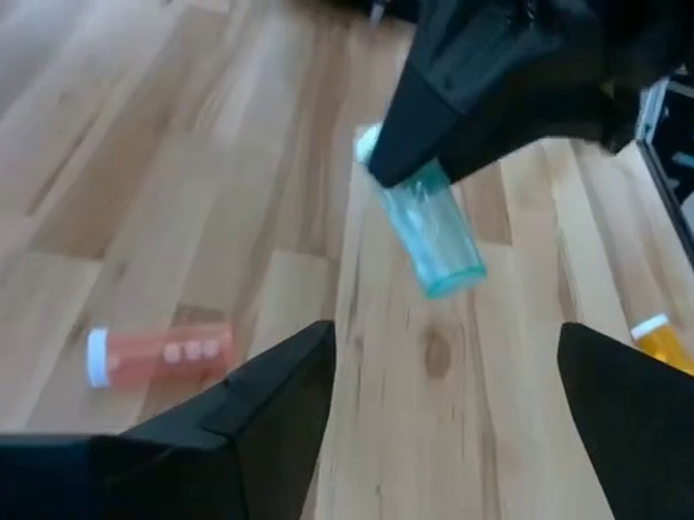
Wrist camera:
Hey, how wide's the orange bottle at x=187, y=353? (Unit: cm) Digits only.
Answer:
2.4
Distance of the orange bottle at x=187, y=353 from the lens? (Unit: cm) Digits only.
Answer:
24.1
